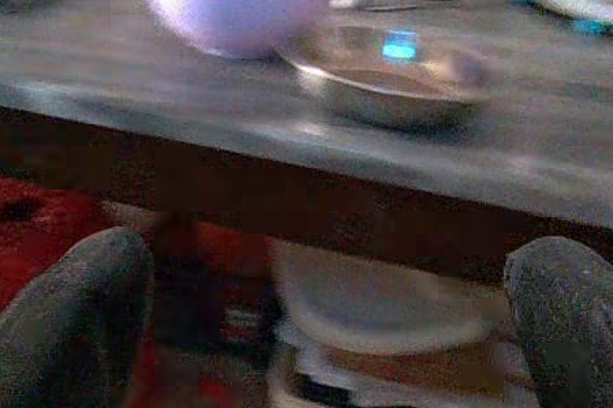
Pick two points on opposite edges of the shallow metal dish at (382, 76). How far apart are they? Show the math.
Physical size ≈ 12.1 cm
Edges: (293, 66), (486, 89)
Size in pixels = √((486 − 293)² + (89 − 66)²) = 194 px
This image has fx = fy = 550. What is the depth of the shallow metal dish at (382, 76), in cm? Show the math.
Depth = focal length × physical size / size in pixels = 550 × 12.1 / 194 = 34.3 cm
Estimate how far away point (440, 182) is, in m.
0.299
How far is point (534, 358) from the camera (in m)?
0.089
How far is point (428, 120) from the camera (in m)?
0.313
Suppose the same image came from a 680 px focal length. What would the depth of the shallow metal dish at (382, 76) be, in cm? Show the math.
Depth = focal length × physical size / size in pixels = 680 × 12.1 / 194 = 42.4 cm
